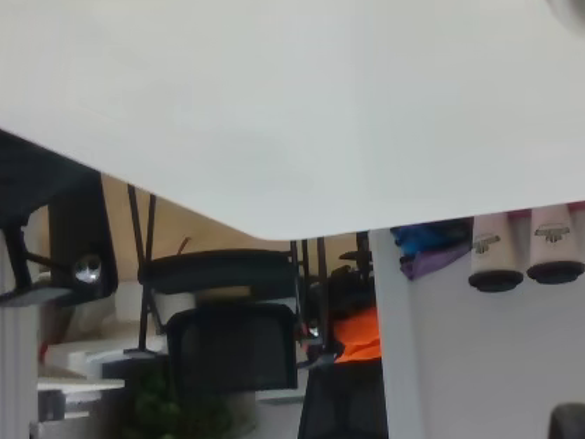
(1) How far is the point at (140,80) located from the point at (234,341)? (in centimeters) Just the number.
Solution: 309
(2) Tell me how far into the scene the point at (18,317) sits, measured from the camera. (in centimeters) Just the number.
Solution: 194
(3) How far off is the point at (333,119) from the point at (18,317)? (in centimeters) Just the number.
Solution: 164
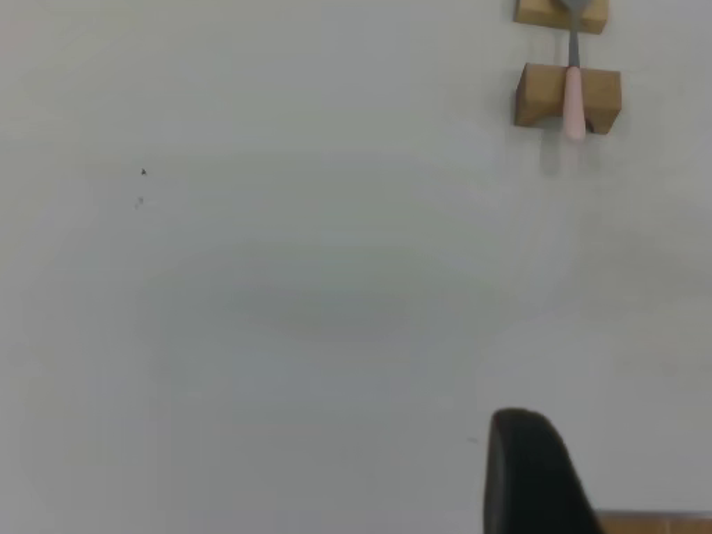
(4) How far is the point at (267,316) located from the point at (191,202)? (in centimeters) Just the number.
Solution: 10
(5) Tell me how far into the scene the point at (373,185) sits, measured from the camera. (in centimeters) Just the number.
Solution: 55
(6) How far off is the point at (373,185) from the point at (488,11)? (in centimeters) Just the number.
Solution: 17
